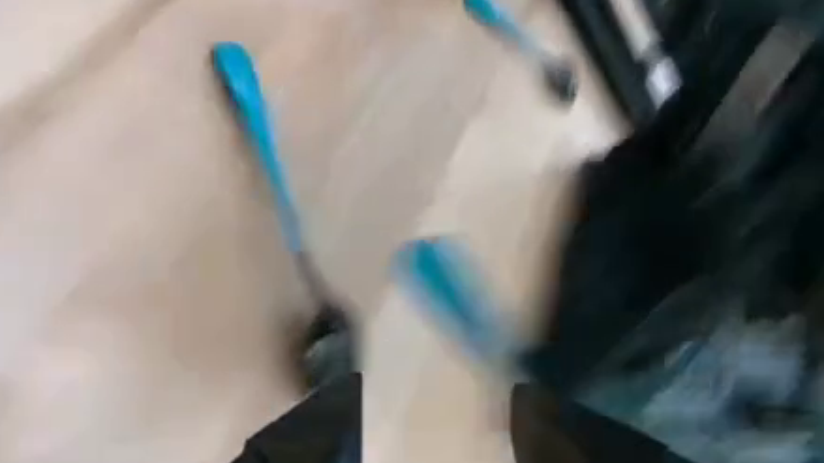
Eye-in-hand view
How far are you from the light-blue handle at (231, 57)? Measure from the fingertips. Use m.

0.240 meters

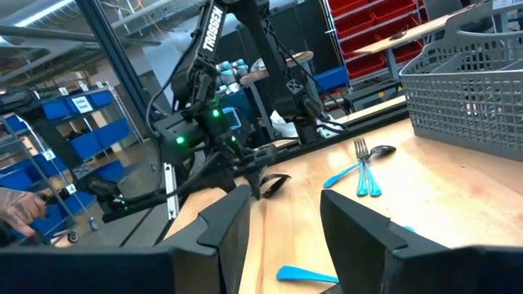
How far are you from the light-blue handle at (289, 273)? Measure from the fingertips. Use m.

0.261 meters

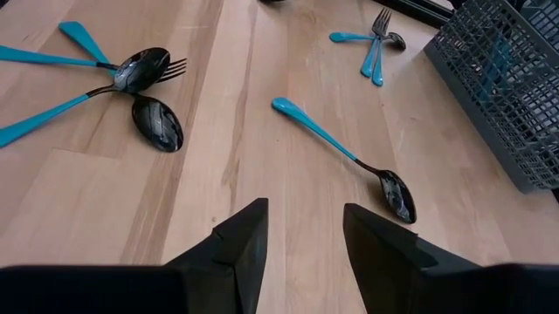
How far are you from the light-blue handle at (282, 105)? Measure from the fingertips. Use m.

0.212 meters

